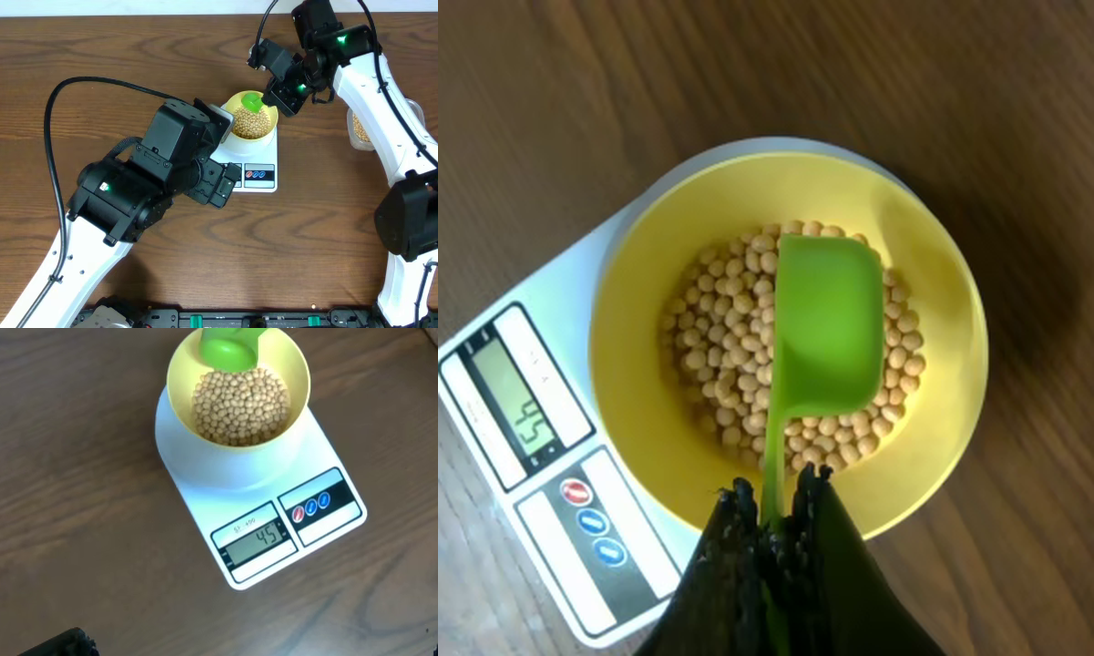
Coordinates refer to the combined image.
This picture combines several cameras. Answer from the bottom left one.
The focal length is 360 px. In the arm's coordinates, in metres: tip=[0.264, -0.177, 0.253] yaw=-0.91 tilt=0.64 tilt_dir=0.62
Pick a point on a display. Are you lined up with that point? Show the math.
Display: pixel (256, 536)
Where the gripper would land, going straight down: (258, 612)
Error right in the image ≈ -0.003 m
Error up in the image ≈ 0.071 m
Image right, in the arm's axes = (cos(yaw), sin(yaw)) = (cos(-0.91), sin(-0.91)) = (0.614, -0.790)
Image up, in the arm's axes = (-sin(yaw), cos(yaw)) = (0.790, 0.614)
Move = error right × image right + error up × image up = -0.003 × (0.614, -0.790) + 0.071 × (0.790, 0.614) = (0.054, 0.046) m
Goal = tip + move = (0.264, -0.177) + (0.054, 0.046) = (0.318, -0.131) m
Length of the move = √(0.054² + 0.046²) = 0.071 m
Lined up (within 0.02 m)? 0.071 ≥ 0.02, so no
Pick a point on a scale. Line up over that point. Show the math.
Scale: pixel (337, 510)
Where the gripper would land, going straight down: (258, 612)
Error right in the image ≈ 0.075 m
Error up in the image ≈ 0.098 m
Image right, in the arm's axes = (cos(yaw), sin(yaw)) = (cos(-0.91), sin(-0.91)) = (0.614, -0.790)
Image up, in the arm's axes = (-sin(yaw), cos(yaw)) = (0.790, 0.614)
Move = error right × image right + error up × image up = 0.075 × (0.614, -0.790) + 0.098 × (0.790, 0.614) = (0.123, 0.001) m
Goal = tip + move = (0.264, -0.177) + (0.123, 0.001) = (0.387, -0.176) m
Length of the move = √(0.123² + 0.001²) = 0.123 m
Lined up already (within 0.02 m)? 0.123 ≥ 0.02, so no
